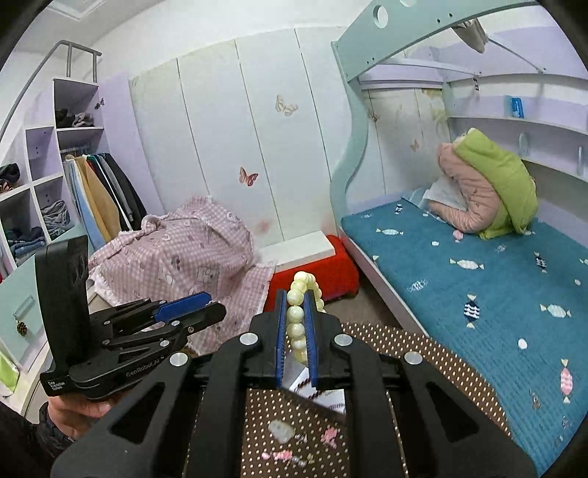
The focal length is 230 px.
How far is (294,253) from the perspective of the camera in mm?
1394

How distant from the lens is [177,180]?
52.04 inches

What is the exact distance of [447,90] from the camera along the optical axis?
1.200 m

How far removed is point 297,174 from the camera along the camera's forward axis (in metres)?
1.427

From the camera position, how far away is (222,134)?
1.261m

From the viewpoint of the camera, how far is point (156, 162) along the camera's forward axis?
124.6 centimetres

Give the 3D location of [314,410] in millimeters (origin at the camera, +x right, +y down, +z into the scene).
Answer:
(28, 234, 246)

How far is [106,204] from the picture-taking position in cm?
89.0

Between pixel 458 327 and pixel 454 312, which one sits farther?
pixel 454 312

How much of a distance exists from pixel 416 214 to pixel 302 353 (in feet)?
4.750

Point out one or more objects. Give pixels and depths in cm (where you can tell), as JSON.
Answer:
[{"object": "cream bead bracelet", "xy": [296, 320]}, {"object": "box", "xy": [319, 395], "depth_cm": 28.3}, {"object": "mat", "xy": [386, 349]}]

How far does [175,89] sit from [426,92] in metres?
1.795

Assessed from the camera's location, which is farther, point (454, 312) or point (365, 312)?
point (365, 312)

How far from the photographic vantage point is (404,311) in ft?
2.563

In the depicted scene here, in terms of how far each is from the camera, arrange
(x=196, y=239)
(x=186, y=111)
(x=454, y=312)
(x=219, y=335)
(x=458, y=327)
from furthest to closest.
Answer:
(x=186, y=111)
(x=196, y=239)
(x=219, y=335)
(x=454, y=312)
(x=458, y=327)

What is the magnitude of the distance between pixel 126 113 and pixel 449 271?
2016 mm

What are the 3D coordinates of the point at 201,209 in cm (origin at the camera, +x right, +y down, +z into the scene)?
(-51.0, -16.5, 117.2)

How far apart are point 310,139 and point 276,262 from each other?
2.634 ft
